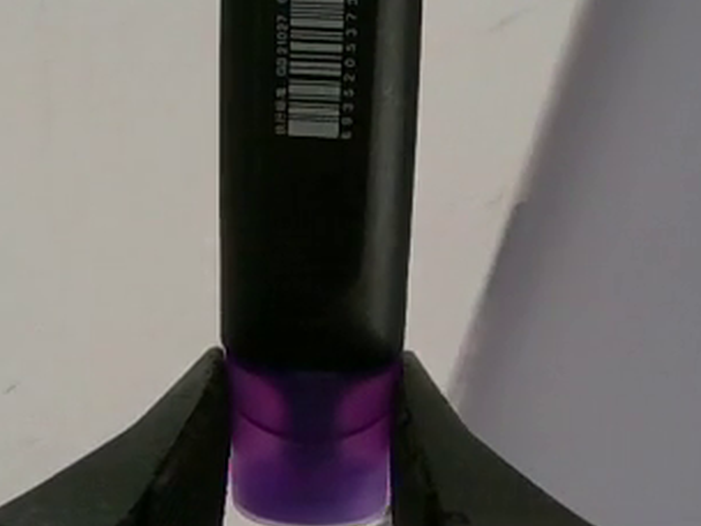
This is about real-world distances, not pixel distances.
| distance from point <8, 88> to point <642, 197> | 0.386 m |
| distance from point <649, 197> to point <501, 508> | 0.497 m |
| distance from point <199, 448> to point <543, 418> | 0.605 m |
